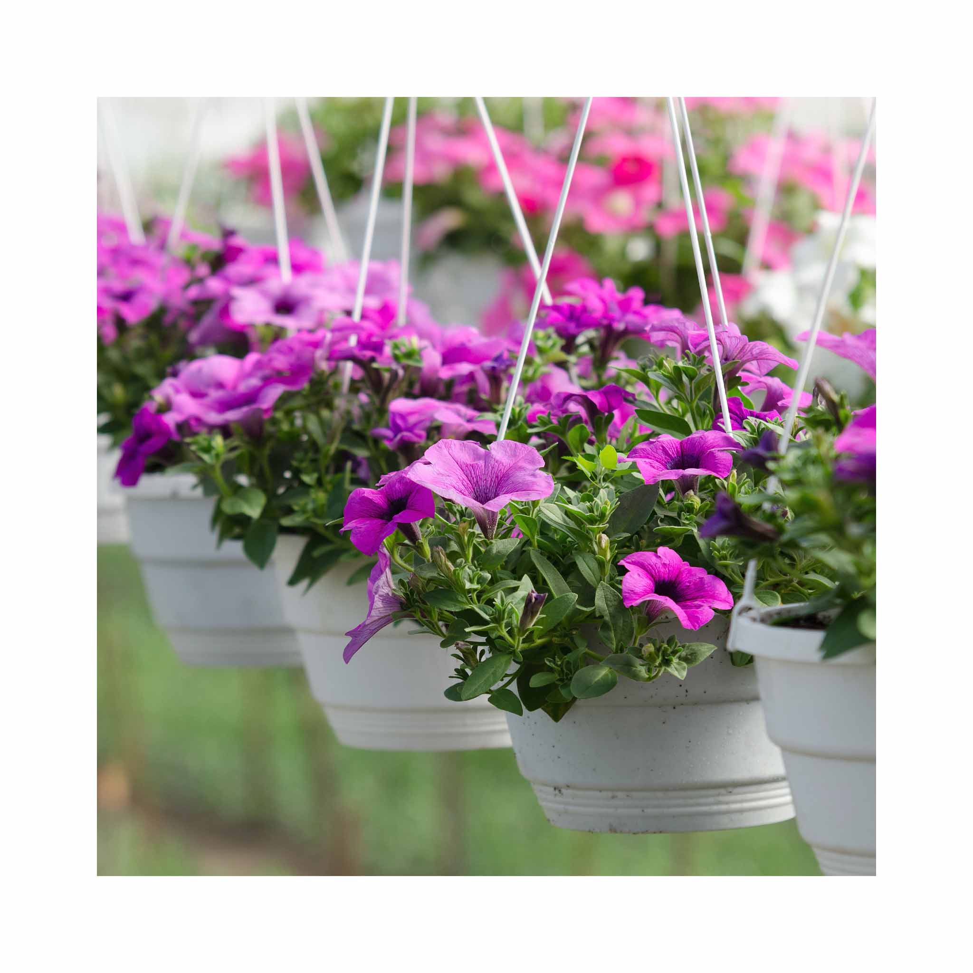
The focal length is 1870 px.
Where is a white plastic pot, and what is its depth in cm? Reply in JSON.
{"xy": [660, 752], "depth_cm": 110.8}
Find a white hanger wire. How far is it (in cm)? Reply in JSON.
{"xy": [546, 268], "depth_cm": 115.2}
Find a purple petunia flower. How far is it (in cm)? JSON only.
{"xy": [483, 476], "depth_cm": 105.0}
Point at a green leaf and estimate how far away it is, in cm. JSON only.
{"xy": [614, 615], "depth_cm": 104.9}
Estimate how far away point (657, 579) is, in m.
1.041
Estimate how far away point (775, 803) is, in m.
1.160
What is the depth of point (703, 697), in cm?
110.2
